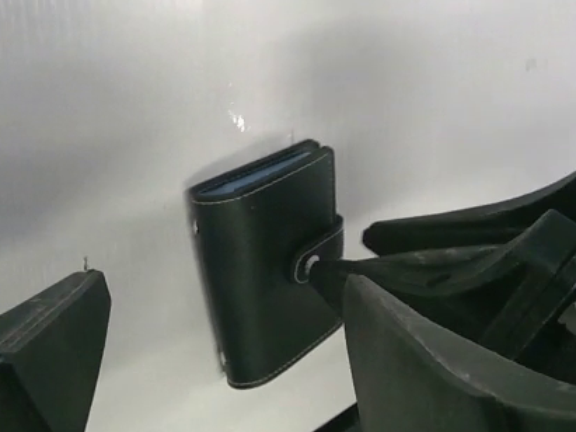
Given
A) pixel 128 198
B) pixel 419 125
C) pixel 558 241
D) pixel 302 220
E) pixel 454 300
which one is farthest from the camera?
pixel 419 125

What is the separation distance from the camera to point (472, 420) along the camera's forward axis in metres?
0.067

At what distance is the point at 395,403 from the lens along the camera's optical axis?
0.098 meters

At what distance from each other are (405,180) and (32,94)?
228mm

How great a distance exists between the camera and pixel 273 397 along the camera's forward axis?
30.9 centimetres

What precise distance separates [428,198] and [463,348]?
0.913ft

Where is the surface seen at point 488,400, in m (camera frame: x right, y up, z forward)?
(0.024, -0.022, 0.067)

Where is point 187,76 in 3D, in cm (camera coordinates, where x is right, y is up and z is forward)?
(-4.0, 5.5, 21.2)

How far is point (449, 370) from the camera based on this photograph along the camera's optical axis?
82mm

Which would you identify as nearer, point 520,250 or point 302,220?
point 520,250

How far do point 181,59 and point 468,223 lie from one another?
0.132 m

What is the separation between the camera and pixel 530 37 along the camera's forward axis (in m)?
0.395

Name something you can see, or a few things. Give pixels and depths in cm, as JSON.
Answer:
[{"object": "card holder", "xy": [262, 265], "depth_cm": 24.8}]

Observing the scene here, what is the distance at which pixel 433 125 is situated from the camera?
344mm

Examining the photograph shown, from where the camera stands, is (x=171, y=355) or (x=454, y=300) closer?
(x=454, y=300)

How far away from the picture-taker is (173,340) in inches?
9.68

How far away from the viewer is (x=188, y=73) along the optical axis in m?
0.213

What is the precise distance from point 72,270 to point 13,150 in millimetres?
51
